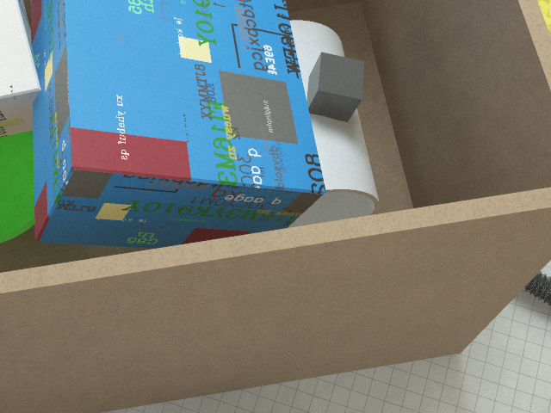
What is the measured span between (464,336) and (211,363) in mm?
134

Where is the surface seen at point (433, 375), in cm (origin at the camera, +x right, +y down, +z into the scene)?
(9.0, 9.7, 42.5)

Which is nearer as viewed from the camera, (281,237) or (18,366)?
(281,237)

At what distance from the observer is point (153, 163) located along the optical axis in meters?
0.243

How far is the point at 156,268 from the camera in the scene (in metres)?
0.221

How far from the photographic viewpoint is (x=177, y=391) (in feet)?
1.305

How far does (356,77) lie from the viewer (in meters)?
0.394

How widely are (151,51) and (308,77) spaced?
0.540ft

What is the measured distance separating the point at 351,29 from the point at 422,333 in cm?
24.1

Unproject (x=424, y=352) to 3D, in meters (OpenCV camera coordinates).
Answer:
(0.082, 0.080, 0.408)

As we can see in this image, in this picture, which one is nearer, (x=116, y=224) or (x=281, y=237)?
(x=281, y=237)

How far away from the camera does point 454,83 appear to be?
34.3 cm

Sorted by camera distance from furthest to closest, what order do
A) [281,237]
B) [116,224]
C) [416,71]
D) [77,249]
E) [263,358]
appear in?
1. [77,249]
2. [416,71]
3. [263,358]
4. [116,224]
5. [281,237]

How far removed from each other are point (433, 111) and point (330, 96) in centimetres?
5.4

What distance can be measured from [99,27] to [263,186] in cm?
7.9

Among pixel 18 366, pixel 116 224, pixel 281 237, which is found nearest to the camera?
pixel 281 237

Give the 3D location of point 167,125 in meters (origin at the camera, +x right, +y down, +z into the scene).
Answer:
(-0.037, -0.028, 0.253)

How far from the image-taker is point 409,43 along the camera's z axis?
41.1 centimetres

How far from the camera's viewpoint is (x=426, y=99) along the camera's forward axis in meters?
0.394

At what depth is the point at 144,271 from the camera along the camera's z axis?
221 millimetres

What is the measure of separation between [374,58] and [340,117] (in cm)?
11.7

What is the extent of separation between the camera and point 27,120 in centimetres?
32.4
